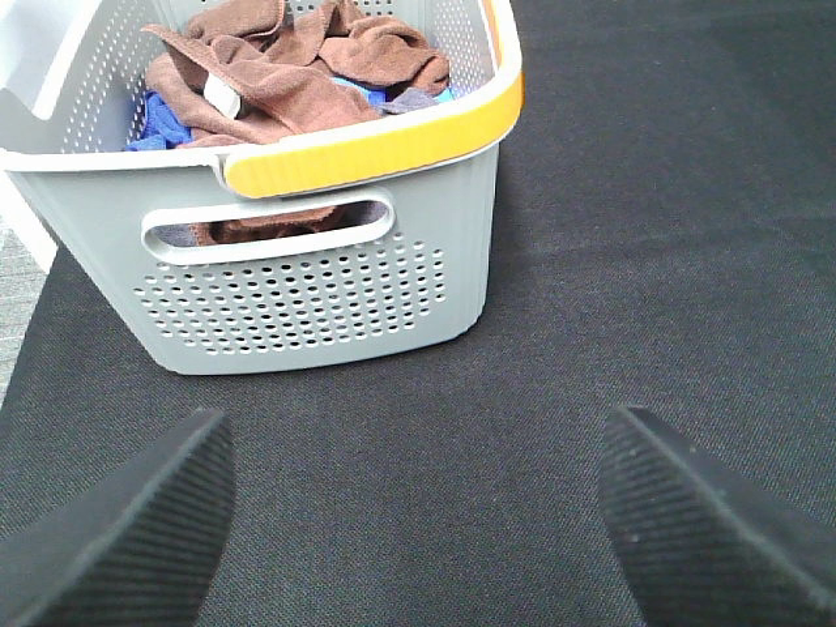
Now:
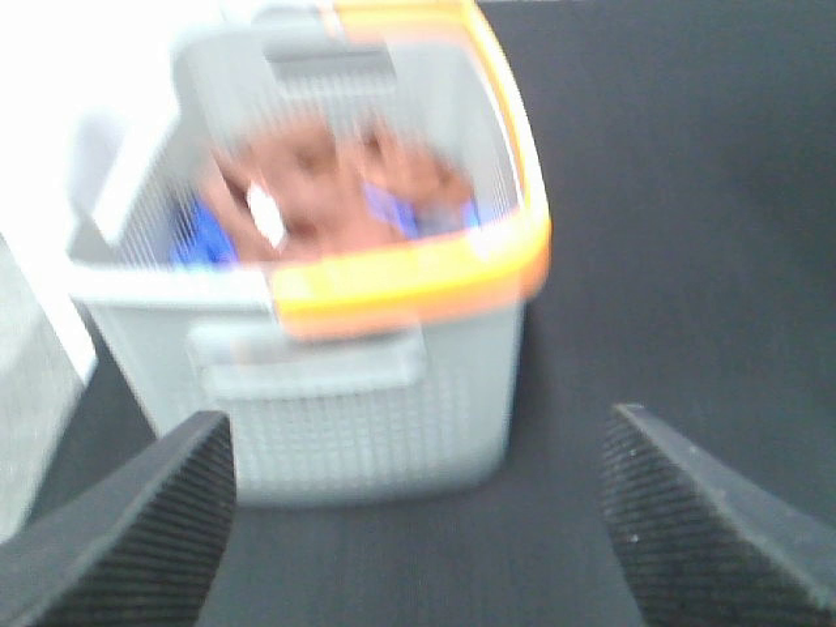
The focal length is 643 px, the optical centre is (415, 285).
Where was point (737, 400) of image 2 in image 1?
[718, 246]
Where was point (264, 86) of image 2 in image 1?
out of view
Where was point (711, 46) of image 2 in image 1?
out of view
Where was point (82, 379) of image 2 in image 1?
[46, 273]
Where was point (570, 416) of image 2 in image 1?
[548, 274]
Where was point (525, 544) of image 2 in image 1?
[506, 398]
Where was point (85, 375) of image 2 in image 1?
[48, 269]
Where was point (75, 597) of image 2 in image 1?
on the gripper
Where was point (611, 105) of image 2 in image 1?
out of view
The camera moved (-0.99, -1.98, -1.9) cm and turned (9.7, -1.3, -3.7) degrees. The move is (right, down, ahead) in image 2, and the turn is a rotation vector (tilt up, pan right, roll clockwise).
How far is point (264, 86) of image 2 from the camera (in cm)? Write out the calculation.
In image 1: out of view, so can't triangulate
Estimated depth ≈ 60.0 cm
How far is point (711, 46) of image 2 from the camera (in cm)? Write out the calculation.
In image 1: out of view, so can't triangulate
Estimated depth ≈ 99.5 cm
